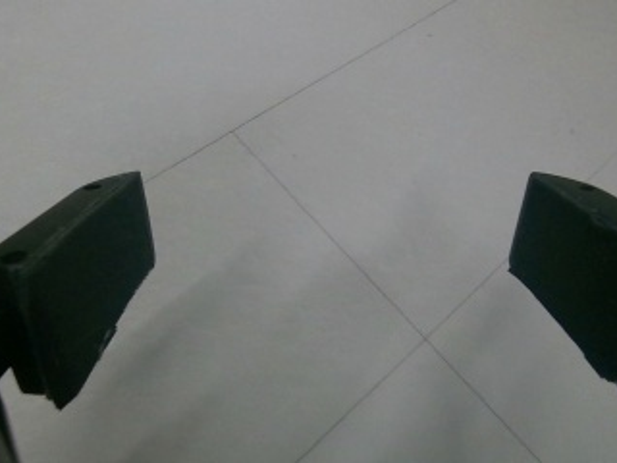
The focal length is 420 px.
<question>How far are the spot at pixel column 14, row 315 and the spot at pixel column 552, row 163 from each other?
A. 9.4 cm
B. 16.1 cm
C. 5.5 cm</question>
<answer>B. 16.1 cm</answer>
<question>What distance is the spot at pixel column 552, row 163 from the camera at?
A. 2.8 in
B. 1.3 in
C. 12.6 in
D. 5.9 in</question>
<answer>D. 5.9 in</answer>
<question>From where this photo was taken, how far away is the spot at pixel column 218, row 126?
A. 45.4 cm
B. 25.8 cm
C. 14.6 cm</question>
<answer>C. 14.6 cm</answer>
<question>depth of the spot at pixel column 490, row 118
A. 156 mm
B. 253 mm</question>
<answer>A. 156 mm</answer>
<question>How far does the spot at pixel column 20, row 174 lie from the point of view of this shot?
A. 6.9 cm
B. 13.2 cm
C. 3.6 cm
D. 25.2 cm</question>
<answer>B. 13.2 cm</answer>
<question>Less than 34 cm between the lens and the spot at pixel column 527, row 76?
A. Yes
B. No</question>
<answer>A. Yes</answer>
